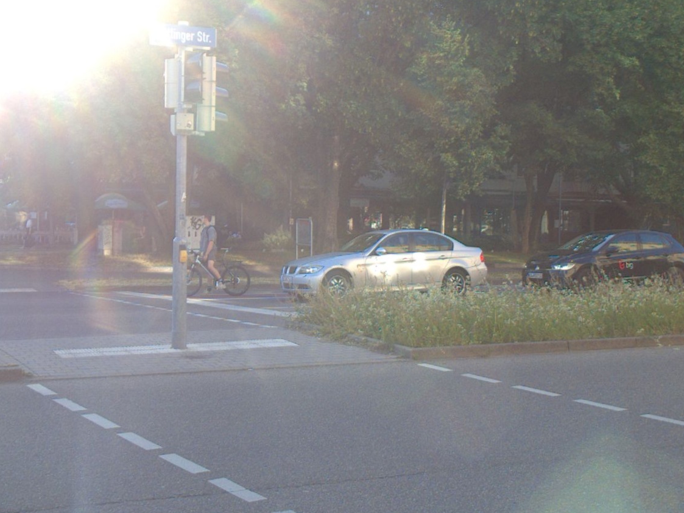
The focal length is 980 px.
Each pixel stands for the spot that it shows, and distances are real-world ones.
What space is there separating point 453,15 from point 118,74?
1139 centimetres

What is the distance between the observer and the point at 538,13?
32.6m

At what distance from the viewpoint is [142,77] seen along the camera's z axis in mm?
28141

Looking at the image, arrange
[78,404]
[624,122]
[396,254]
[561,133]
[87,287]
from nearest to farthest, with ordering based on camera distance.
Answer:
[78,404]
[396,254]
[87,287]
[561,133]
[624,122]

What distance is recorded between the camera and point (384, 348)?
10.9 meters

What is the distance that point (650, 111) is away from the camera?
35853 mm

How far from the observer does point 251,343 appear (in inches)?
441

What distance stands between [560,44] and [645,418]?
3328 cm

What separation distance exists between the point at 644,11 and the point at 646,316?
81.7 feet

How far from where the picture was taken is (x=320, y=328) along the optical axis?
40.8 feet

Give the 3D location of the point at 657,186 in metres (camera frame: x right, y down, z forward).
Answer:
(11.06, -2.35, 34.95)

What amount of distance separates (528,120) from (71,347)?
84.1 ft

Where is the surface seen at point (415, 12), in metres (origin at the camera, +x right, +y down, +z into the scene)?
(2.35, -7.40, 31.25)

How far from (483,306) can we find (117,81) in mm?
18691

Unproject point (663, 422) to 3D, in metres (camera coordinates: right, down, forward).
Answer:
(2.47, 1.22, 7.71)

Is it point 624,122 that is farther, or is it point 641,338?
point 624,122

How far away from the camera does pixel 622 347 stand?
11.7 metres

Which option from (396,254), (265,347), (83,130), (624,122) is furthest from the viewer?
(624,122)

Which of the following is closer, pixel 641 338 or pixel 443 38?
pixel 641 338

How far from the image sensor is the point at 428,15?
31.4m

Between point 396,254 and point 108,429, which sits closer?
point 108,429

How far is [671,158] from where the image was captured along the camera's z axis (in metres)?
35.4

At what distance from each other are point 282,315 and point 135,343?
15.2 ft
